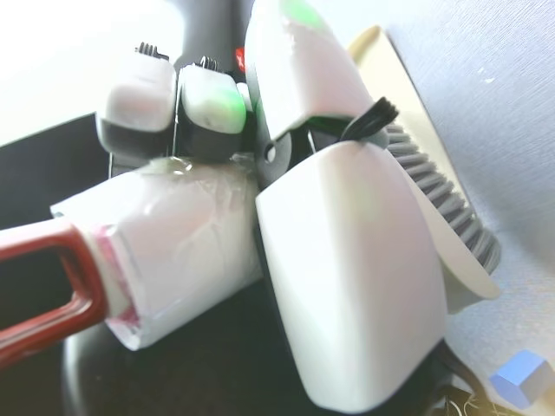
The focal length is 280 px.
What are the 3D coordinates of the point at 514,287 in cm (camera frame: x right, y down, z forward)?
(17.8, 4.8, 19.9)

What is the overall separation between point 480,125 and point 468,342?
0.224 m

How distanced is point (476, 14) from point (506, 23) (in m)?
0.018

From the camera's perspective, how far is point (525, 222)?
17.2 centimetres

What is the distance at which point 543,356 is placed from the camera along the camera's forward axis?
0.200 meters

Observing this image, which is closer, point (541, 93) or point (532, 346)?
point (541, 93)

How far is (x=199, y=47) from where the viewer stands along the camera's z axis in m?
0.410

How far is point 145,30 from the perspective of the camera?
341 millimetres

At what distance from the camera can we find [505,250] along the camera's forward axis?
0.194 m

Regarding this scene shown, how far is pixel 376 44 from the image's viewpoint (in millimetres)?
210

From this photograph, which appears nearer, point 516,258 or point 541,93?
point 541,93

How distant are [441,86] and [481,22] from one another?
42 millimetres

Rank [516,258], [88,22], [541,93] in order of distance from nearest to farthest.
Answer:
[541,93] → [516,258] → [88,22]

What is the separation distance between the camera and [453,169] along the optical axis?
0.203 m

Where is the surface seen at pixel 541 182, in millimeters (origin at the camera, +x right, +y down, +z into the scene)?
(153, -24, 153)

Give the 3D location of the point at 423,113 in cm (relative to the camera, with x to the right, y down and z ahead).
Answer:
(10.9, -8.3, 20.4)

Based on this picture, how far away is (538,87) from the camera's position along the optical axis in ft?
0.438

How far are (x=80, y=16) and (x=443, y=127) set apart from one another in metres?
0.390

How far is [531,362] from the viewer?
0.203 m

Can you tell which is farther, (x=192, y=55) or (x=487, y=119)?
(x=192, y=55)

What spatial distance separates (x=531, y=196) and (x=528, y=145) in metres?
0.033

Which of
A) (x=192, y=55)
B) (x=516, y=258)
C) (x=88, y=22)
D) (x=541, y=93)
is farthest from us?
(x=192, y=55)

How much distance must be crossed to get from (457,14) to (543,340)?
235mm
